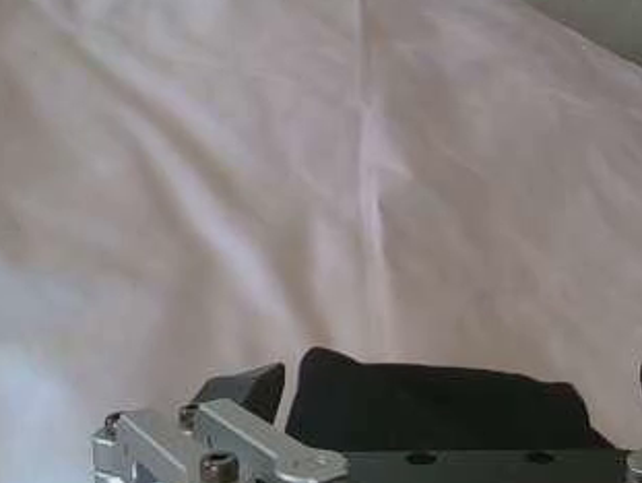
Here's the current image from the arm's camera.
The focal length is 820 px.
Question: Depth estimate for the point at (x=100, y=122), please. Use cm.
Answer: 40.2 cm.

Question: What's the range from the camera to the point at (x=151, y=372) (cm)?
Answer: Close to 27.8 cm.

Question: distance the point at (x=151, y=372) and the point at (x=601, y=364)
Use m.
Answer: That's roughly 0.239 m.

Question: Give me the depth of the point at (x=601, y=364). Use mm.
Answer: Depth: 409 mm.

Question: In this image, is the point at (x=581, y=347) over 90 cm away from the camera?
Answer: No

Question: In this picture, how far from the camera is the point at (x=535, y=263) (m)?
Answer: Close to 0.468 m.

